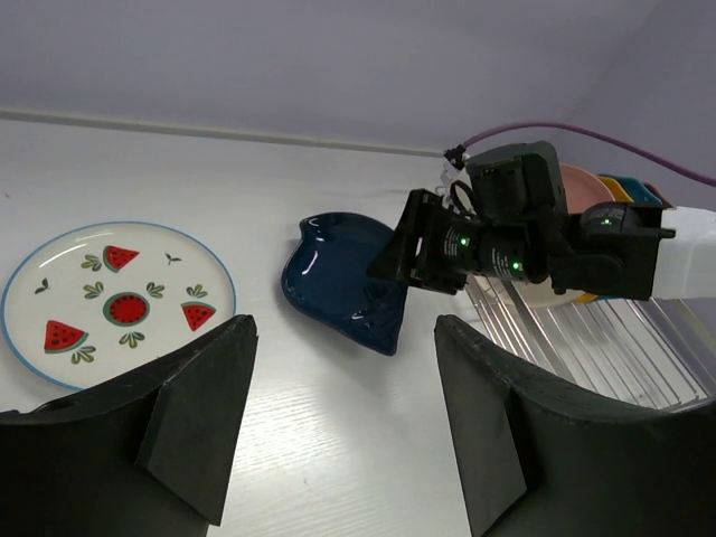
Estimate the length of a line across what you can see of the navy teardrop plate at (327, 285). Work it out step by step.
Actual size ≈ 14.4 cm
Edges: (292, 255), (406, 296)
Size in pixels = sqrt((406 - 292)^2 + (296 - 255)^2) = 121 px
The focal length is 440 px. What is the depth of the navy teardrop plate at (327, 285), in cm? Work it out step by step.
Depth = focal length * actual size / size in pixels = 440 * 14.4 / 121 = 52.4 cm
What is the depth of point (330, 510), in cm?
38.6
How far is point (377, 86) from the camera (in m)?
0.74
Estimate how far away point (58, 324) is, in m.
0.40
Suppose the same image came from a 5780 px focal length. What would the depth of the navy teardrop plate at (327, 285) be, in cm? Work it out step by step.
Depth = focal length * actual size / size in pixels = 5780 * 14.4 / 121 = 687.9 cm
